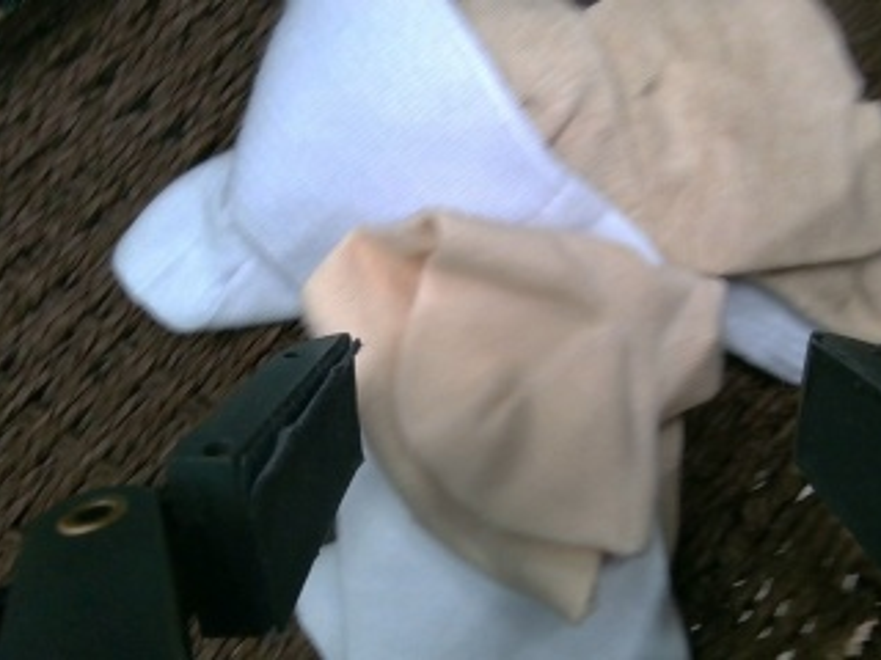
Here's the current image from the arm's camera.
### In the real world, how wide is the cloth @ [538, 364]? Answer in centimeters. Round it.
7 centimeters, roughly.

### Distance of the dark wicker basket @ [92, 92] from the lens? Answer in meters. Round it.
Estimated at 0.16 meters.

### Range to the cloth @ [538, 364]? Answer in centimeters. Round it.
Looks like 12 centimeters.

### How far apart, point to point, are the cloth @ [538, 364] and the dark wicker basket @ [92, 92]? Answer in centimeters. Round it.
Around 14 centimeters, point to point.

